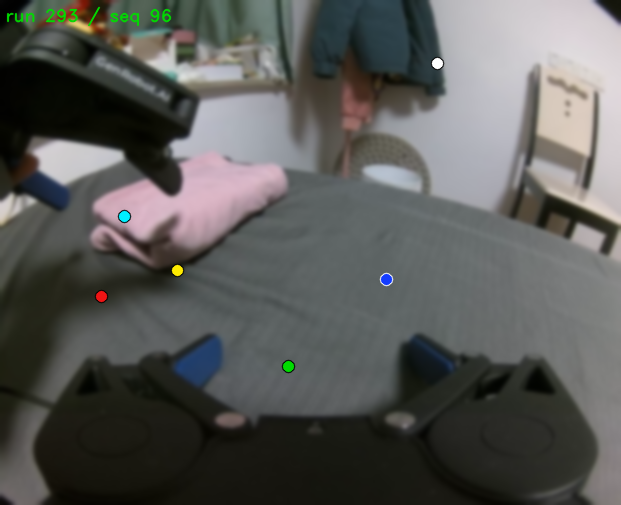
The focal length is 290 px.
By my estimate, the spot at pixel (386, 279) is 18.7 cm from the camera.
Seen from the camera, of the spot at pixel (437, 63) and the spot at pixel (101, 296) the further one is the spot at pixel (437, 63).
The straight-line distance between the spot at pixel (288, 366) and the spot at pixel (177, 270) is 11.4 cm.
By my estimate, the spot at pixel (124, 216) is 18.8 cm from the camera.
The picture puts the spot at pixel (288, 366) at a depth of 13.2 cm.
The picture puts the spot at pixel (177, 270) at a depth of 19.0 cm.
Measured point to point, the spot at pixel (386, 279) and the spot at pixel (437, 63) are 120.7 cm apart.
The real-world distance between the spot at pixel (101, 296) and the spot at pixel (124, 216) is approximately 6.6 cm.
